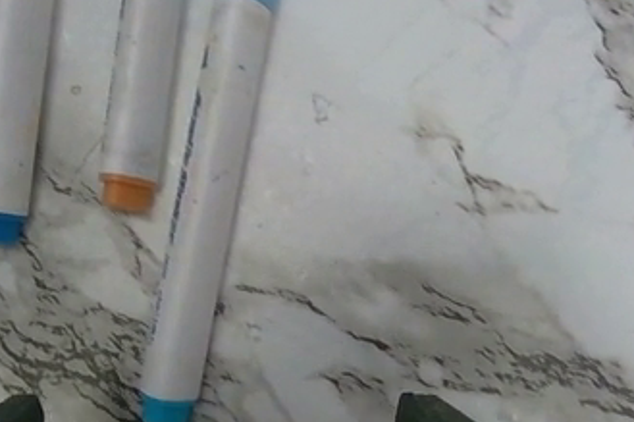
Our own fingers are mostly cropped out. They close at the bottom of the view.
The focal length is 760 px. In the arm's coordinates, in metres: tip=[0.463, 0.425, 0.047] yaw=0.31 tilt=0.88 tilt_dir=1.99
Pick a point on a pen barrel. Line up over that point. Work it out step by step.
Pen barrel: at (239, 31)
Going straight down, the gripper lands at: (235, 393)
Gap right in the picture ~ 0.003 m
Gap up in the picture ~ 0.077 m
Picture right, in the arm's axes = (cos(yaw), sin(yaw)) = (cos(0.31), sin(0.31)) = (0.952, 0.305)
Picture up, in the arm's axes = (-sin(yaw), cos(yaw)) = (-0.305, 0.952)
Move = gap right * picture right + gap up * picture up = 0.003 * (0.952, 0.305) + 0.077 * (-0.305, 0.952) = (-0.021, 0.074) m
Goal = tip + move = (0.463, 0.425) + (-0.021, 0.074) = (0.442, 0.499) m
Distance to move = sqrt((-0.021)**2 + 0.074**2) = 0.077 m
Already lined up (within 0.02 m)? 0.077 >= 0.02, so no
